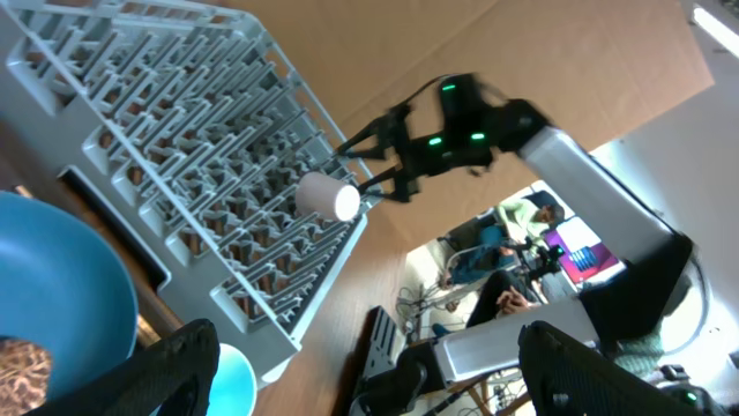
[INFO] range to the blue plate near (67, 296) from gripper tips: 36 centimeters
